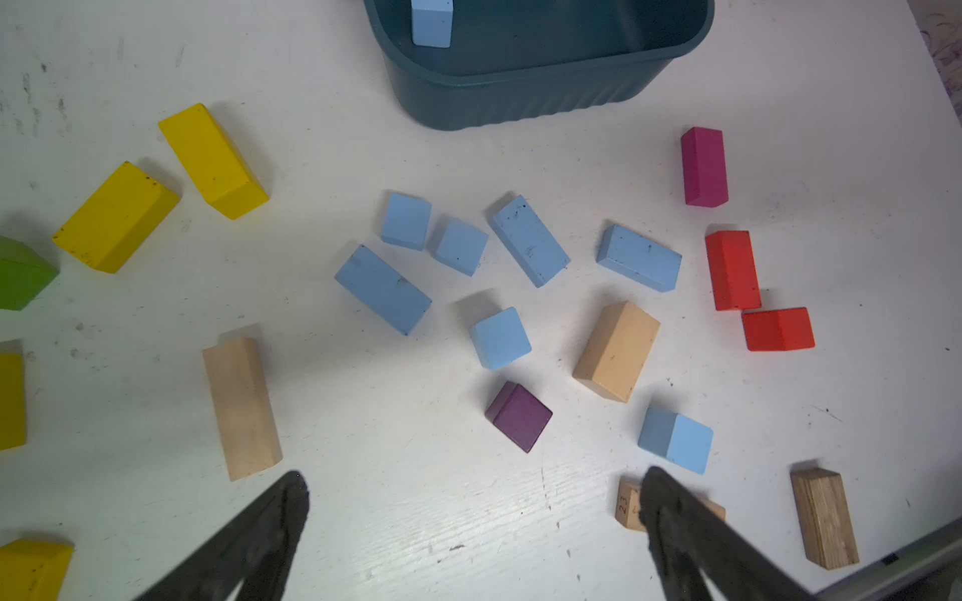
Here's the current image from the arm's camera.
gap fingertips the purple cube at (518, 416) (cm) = 12.2
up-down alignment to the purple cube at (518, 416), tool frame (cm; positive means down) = 7.1
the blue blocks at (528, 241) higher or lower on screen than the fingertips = higher
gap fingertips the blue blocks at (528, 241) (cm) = 17.8
